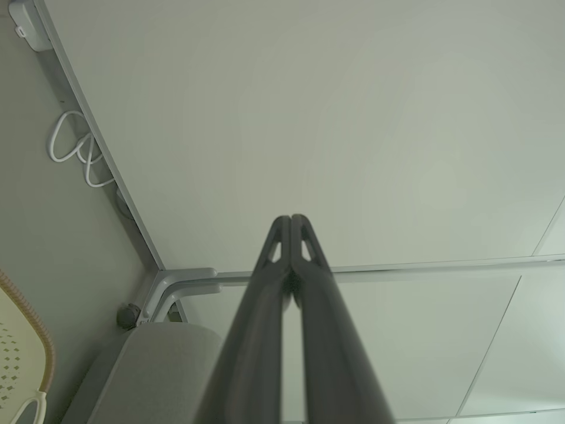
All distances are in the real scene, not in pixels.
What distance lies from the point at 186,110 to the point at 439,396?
67.31 inches

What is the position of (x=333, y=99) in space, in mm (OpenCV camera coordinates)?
(114, -251, 623)

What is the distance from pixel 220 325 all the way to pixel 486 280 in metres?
0.98

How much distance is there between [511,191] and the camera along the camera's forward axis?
2.405ft

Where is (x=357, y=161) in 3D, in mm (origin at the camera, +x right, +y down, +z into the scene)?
(191, -127, 711)

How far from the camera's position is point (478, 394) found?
137.4 cm

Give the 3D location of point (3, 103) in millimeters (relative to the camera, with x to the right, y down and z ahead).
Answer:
(-536, -208, 547)

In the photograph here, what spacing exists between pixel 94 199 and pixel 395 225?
840mm

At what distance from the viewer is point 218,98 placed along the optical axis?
63.8 cm

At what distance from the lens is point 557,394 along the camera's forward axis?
135.5cm

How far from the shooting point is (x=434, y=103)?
2.012 feet

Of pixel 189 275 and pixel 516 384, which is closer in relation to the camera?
pixel 189 275

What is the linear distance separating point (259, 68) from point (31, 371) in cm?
65.3

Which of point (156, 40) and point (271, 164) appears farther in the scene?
point (271, 164)

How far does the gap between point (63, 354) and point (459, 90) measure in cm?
106.1

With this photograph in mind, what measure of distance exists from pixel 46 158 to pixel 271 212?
535 millimetres

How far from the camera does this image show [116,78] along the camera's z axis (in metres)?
0.62

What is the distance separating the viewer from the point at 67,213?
0.70 m

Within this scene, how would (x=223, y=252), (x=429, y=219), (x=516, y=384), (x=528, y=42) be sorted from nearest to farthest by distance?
(x=528, y=42) < (x=429, y=219) < (x=223, y=252) < (x=516, y=384)

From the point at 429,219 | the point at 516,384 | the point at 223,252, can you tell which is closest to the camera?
the point at 429,219

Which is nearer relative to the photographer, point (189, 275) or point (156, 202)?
point (156, 202)

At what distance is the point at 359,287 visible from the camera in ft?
3.15

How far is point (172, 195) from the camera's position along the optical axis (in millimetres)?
803
